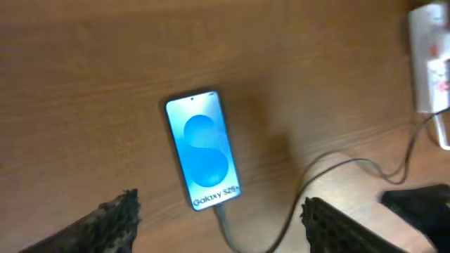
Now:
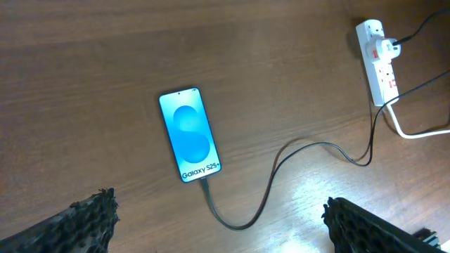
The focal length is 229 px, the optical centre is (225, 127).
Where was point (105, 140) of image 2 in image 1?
[95, 160]
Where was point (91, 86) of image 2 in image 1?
[72, 87]
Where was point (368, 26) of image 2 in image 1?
[427, 13]
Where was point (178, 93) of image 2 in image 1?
[191, 99]
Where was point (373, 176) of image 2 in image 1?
hidden
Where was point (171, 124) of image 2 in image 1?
[181, 138]
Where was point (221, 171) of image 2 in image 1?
[240, 195]
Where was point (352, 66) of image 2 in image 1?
[399, 64]
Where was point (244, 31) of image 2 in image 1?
[277, 15]
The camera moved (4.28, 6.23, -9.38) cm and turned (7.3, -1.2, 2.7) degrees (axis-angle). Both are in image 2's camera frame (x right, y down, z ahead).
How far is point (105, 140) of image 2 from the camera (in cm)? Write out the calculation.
In image 1: (95, 160)
Lens distortion: small
With the camera's turn undone = (95, 160) rotated by (-7.3, 1.2, -2.7) degrees = (100, 196)
Parallax in y = 196 - 140 = 56 px
Pixels from centre = 196 - 127 = 69 px
Depth = (focal length · move down - pixels from centre · move ahead) / parallax = (229 · 6.23 - 69 · (-9.38)) / 56 = (1426.67 - (-647.22)) / 56 = 2073.89 / 56 = 37.0 cm
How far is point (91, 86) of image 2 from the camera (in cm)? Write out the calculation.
In image 1: (72, 87)
Lens distortion: small
With the camera's turn undone = (72, 87) rotated by (-7.3, 1.2, -2.7) degrees = (80, 124)
Parallax in y = 124 - 86 = 38 px
Pixels from centre = 124 - 127 = -3 px
Depth = (focal length · move down - pixels from centre · move ahead) / parallax = (229 · 6.23 - (-3) · (-9.38)) / 38 = (1426.67 - 28.14) / 38 = 1398.53 / 38 = 36.8 cm
